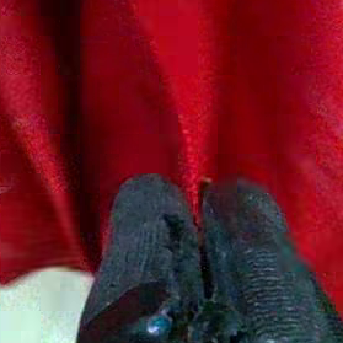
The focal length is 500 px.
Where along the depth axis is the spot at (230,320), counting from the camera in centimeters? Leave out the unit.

6.1

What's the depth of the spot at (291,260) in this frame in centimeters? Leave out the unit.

6.7

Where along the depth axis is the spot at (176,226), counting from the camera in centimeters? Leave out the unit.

7.3

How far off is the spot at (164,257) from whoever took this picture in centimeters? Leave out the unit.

6.6

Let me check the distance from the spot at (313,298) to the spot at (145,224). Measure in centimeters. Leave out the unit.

2.5

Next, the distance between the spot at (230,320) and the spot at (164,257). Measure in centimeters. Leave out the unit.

1.2

